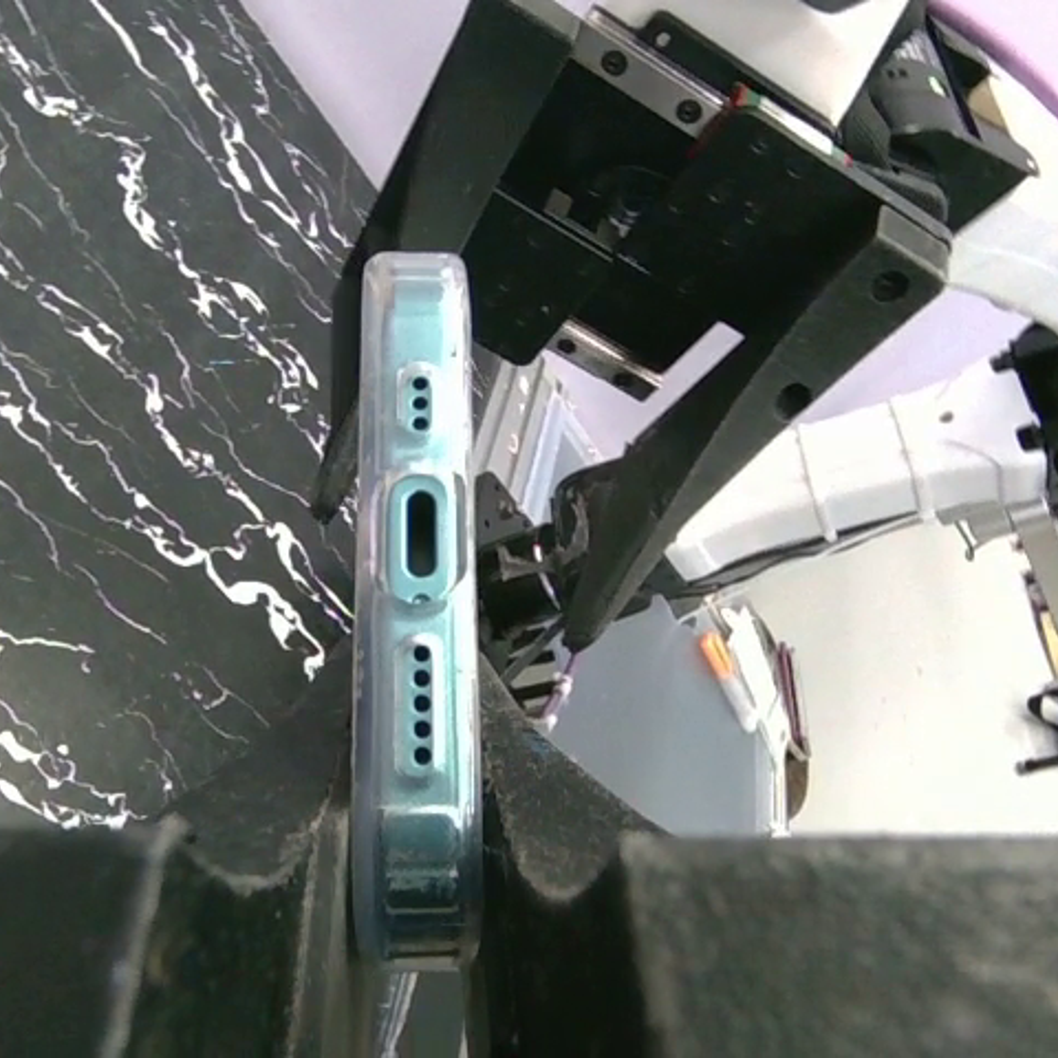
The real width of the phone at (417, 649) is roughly 11mm.
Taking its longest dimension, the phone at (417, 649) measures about 74mm.
